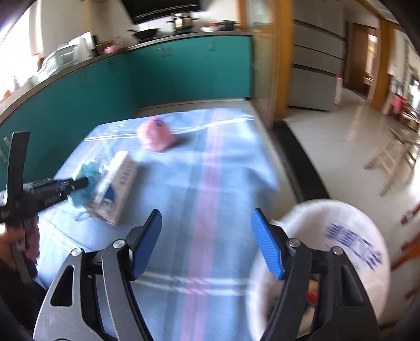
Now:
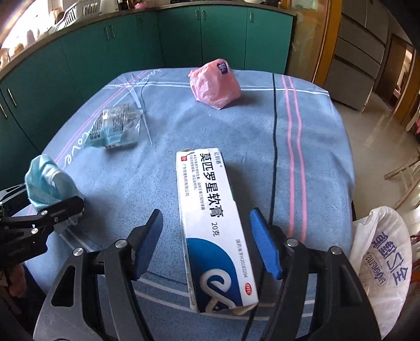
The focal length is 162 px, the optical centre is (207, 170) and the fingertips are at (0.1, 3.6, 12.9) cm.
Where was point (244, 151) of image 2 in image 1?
[172, 182]
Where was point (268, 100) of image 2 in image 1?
[198, 137]
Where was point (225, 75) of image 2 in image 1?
[161, 128]
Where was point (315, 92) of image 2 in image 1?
[239, 120]
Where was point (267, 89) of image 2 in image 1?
[198, 128]
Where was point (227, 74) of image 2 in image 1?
[163, 126]
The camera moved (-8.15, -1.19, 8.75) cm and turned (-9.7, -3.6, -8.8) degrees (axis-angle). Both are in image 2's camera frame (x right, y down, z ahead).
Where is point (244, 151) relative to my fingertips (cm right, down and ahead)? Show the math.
In image 1: (172, 182)
Lens distortion: small
Corrected for the turn = (172, 182) rotated by (9.7, 3.6, 8.8) degrees = (183, 150)
Shift in x = 183 - 244 = -61 px
Pixels from centre = 183 - 207 = -24 px
Depth = (focal length × move right - pixels from centre × move ahead) / shift = (162 × (-8.15) - (-24) × 8.75) / (-61) = (-1320.3 - (-210)) / (-61) = -1110.3 / (-61) = 18.2 cm
Right of the camera = (x - centre x) × depth / focal length = (244 - 207) × 18.2 / 162 = 4.2 cm
Down from the camera = (y - centre y) × depth / focal length = (151 - 170) × 18.2 / 162 = -2.1 cm
From the fingertips = (right, down, depth) - fingertips = (4.2, -2.1, 18.2) - (0.1, 3.6, 12.9) = (4.1, -5.7, 5.3) cm
Would closing now pinch that exact spot? no
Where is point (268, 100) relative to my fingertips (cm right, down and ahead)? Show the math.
In image 1: (198, 137)
Lens distortion: too large to triangulate
Depth ≈ 22.5 cm
Right of the camera ≈ 9.5 cm
Down from the camera ≈ -11.0 cm
From the fingertips = (right, down, depth) - fingertips = (9.5, -11.0, 22.5) - (0.1, 3.6, 12.9) = (9.4, -14.6, 9.6) cm
Would closing now pinch that exact spot? no
